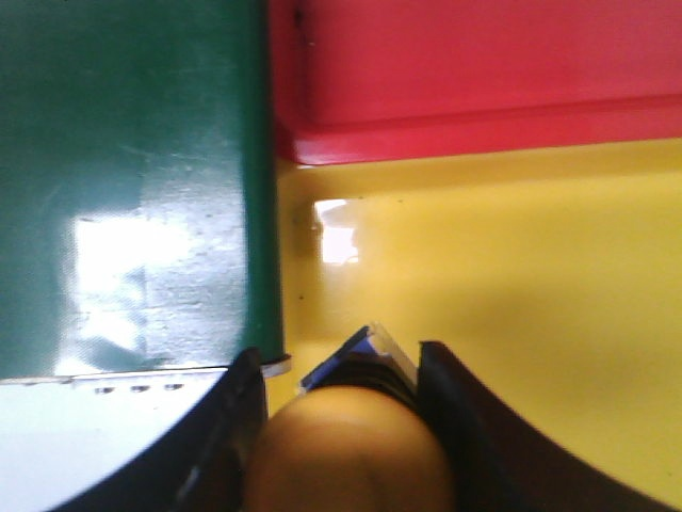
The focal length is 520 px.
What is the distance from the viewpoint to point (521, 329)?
25.6 centimetres

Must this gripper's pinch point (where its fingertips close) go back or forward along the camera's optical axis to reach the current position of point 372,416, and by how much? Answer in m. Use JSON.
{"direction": "back", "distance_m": 0.028}

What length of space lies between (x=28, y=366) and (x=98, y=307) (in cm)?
3.7

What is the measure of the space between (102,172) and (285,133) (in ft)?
0.246

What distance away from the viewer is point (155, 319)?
202 mm

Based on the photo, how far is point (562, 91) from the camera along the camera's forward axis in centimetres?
25.2

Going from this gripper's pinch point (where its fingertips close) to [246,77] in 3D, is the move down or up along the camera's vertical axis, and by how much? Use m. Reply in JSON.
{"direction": "up", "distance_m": 0.094}

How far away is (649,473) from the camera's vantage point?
251 millimetres

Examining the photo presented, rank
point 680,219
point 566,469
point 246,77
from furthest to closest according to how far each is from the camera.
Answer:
point 680,219, point 246,77, point 566,469

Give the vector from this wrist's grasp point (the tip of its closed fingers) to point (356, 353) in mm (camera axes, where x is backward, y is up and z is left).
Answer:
(-25, 2, -2)

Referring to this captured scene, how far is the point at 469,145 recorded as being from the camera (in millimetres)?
226

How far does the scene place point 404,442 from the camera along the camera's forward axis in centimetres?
8.7

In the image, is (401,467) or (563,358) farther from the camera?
(563,358)

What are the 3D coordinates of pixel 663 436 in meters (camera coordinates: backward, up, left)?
(-0.250, -0.091, -0.154)

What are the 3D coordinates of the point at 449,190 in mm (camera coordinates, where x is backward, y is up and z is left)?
(-255, 26, -54)

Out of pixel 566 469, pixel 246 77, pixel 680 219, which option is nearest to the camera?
pixel 566 469

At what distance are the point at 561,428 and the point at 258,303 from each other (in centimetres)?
16.2

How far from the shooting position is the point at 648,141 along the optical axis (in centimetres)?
22.2

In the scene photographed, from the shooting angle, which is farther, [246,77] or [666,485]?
[666,485]

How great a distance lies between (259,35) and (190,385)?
134 mm

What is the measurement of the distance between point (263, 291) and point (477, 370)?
0.398 feet

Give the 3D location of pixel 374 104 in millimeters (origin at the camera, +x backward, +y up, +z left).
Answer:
(-260, 69, -19)

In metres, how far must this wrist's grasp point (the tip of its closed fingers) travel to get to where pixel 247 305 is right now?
0.090

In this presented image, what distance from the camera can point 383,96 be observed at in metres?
0.260

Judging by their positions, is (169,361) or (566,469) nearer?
(566,469)

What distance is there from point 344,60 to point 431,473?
21.7cm

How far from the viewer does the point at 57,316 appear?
0.205 metres
